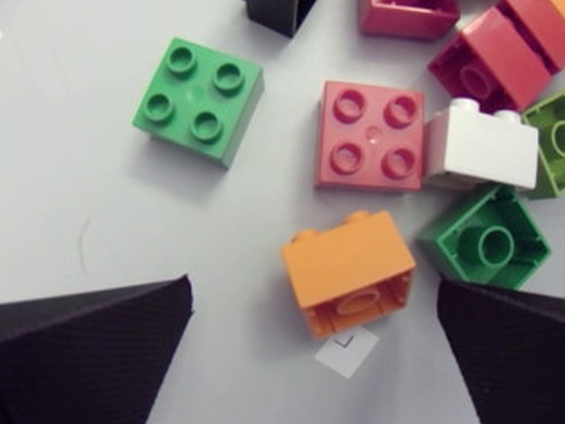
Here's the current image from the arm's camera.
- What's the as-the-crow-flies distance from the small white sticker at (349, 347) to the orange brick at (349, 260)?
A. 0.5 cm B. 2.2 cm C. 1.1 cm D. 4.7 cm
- D.
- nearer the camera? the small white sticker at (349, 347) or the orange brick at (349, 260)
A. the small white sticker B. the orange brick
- B.
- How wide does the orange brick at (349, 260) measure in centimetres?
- 3.1 cm
